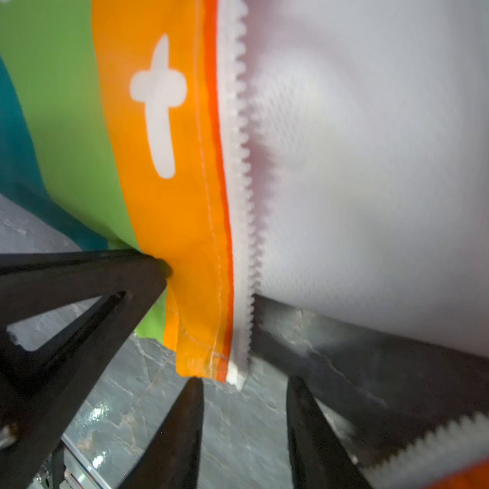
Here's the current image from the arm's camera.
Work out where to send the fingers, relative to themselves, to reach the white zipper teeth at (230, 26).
0.2 cm to the left, 9.9 cm up, 1.3 cm forward.

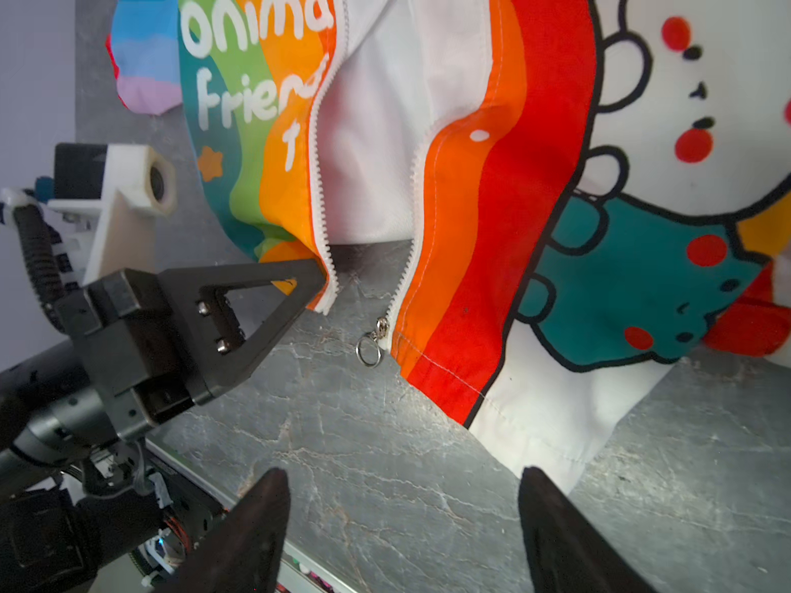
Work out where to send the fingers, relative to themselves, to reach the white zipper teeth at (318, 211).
4.6 cm to the left, 3.9 cm up, 13.1 cm forward.

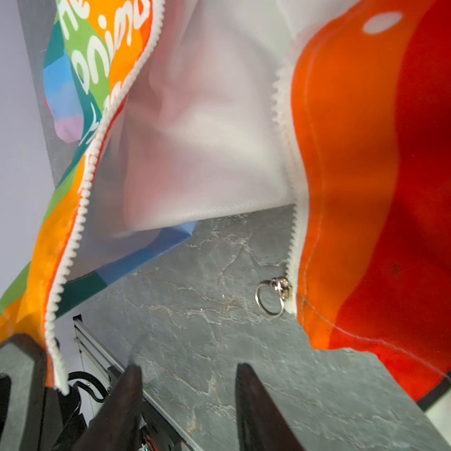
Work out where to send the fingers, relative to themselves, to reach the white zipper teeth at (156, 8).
1.2 cm to the left, 11.3 cm up, 8.2 cm forward.

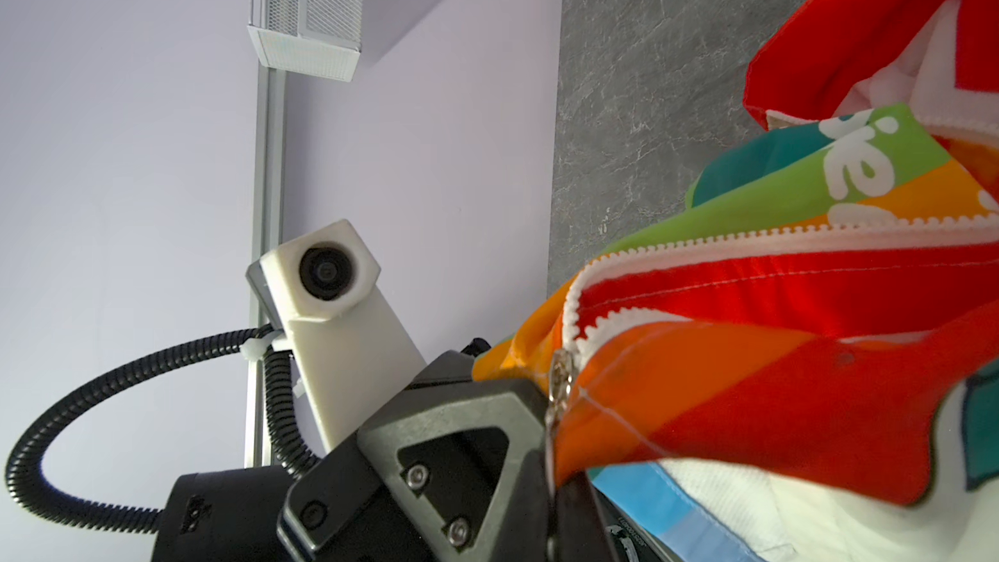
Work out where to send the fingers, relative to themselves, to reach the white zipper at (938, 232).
11.2 cm to the right, 3.1 cm up, 4.6 cm forward.

